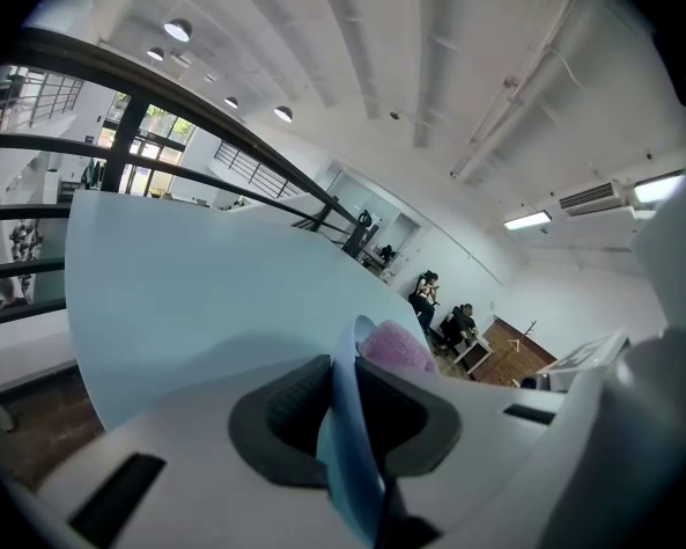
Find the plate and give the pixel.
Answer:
[344, 432]

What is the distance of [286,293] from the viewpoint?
352 millimetres

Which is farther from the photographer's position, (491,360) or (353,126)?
(353,126)

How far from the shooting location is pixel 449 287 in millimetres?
3723

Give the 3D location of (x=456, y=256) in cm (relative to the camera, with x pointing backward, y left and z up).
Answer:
(-360.9, -261.3, 41.2)

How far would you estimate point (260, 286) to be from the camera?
0.313 m

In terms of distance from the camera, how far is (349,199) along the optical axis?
5.200 meters

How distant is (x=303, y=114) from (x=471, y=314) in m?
6.843

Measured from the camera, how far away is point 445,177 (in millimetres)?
3400

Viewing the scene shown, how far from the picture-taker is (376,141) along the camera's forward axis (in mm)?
3653

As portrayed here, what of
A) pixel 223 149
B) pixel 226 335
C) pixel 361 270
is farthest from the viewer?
pixel 223 149

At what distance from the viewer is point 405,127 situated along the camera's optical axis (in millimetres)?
3149

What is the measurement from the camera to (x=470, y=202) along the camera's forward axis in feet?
10.914

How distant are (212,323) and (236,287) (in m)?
0.093

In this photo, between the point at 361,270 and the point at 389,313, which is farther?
the point at 361,270

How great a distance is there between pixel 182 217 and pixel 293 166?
67.7cm

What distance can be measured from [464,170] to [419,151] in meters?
1.227

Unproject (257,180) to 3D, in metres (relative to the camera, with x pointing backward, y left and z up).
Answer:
(-4.594, 2.597, 2.884)
